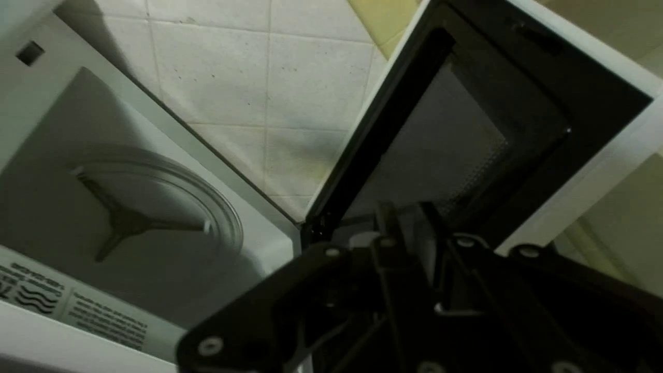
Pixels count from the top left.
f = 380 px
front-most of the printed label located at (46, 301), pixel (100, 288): printed label located at (46, 301)
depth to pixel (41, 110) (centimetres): 26.2
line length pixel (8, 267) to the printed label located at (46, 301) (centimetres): 2.5
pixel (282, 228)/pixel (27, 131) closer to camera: pixel (27, 131)
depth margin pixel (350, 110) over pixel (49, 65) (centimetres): 15.9
